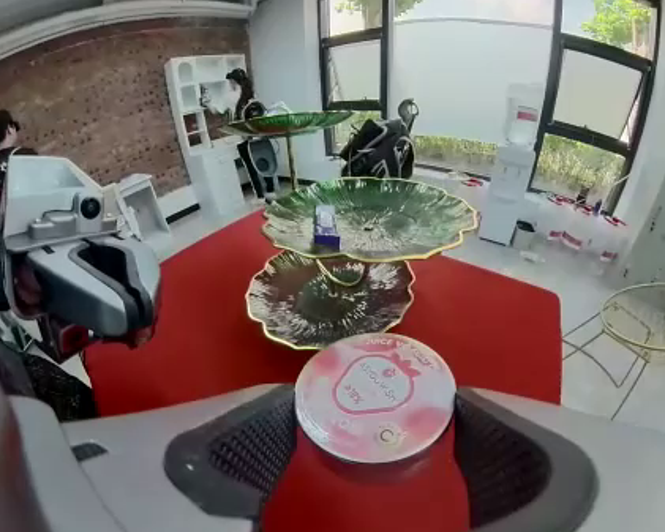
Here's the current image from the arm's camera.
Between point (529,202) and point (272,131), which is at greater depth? Point (529,202), I'd say.
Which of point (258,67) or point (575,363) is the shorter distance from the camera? Pretty sure it's point (575,363).
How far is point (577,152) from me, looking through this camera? I'd say 1.45 m.
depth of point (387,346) It's 0.10 m away.
